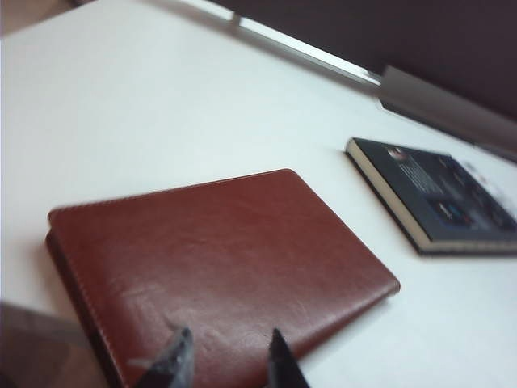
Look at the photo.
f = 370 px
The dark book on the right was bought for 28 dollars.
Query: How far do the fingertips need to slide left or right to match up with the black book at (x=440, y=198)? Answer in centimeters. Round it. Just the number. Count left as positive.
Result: -21
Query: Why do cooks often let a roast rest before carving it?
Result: Resting helps the meat keep more of its juices when it is cut.
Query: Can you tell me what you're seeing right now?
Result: I see a reddish-brown leather-look book or folder on a white surface, with a smaller dark book to its right and a dark panel with a pale metallic edge behind them.
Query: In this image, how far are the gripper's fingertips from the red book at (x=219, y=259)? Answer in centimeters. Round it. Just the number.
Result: 15
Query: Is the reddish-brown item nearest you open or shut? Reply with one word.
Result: Shut
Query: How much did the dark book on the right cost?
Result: It cost 28 dollars.
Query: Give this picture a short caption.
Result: Two books on a white table
